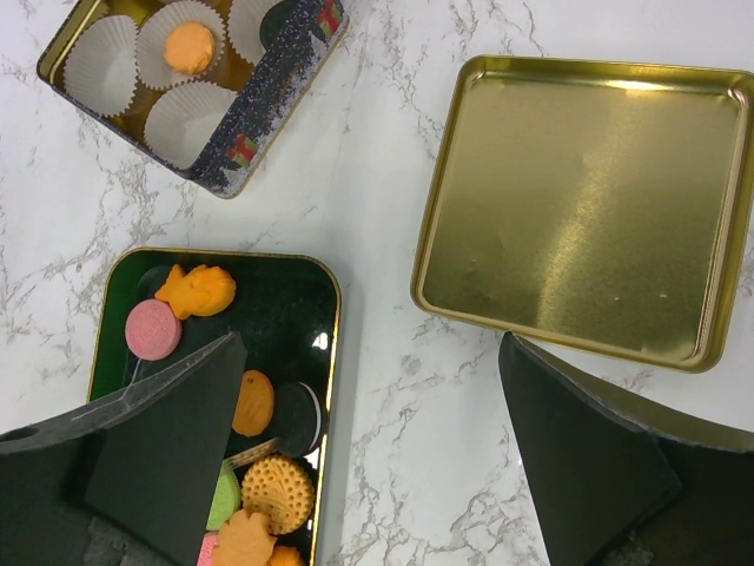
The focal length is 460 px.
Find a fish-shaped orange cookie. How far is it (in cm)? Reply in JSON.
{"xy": [205, 291], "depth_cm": 31.5}
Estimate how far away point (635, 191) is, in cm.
27.5
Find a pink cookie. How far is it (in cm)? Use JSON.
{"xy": [153, 327], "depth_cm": 33.4}
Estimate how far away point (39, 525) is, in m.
0.061
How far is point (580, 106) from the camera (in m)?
0.290
